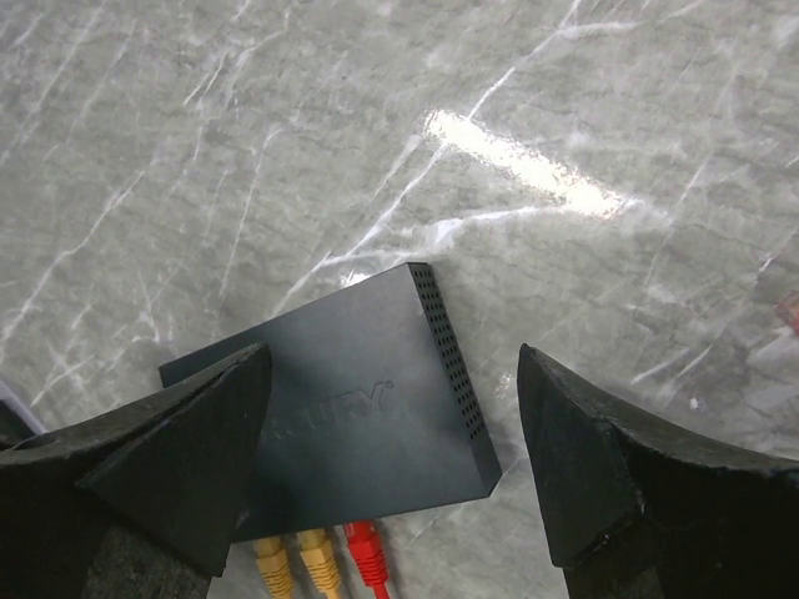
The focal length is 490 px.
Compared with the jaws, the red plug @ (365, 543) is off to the left.
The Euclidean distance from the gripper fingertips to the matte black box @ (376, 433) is 7.4 cm.
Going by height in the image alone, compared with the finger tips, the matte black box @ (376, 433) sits lower.
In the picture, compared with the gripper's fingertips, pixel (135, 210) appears higher.
